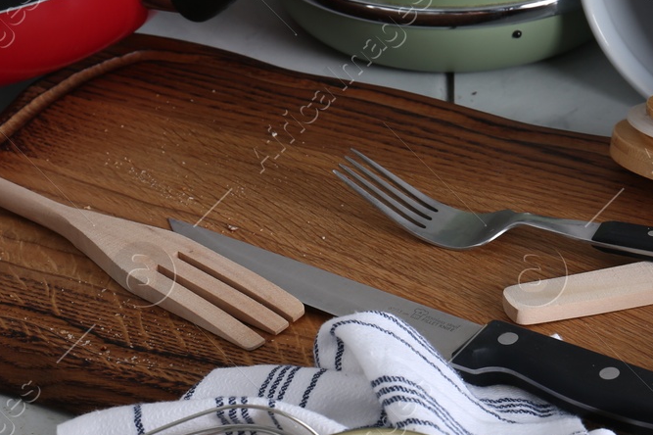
For the sage green pan at (430, 21) versus the chef's knife at (527, 362), closer to the camera is the chef's knife.
The Euclidean distance from the sage green pan at (430, 21) to the chef's knife at (527, 362) measures 262 millimeters.
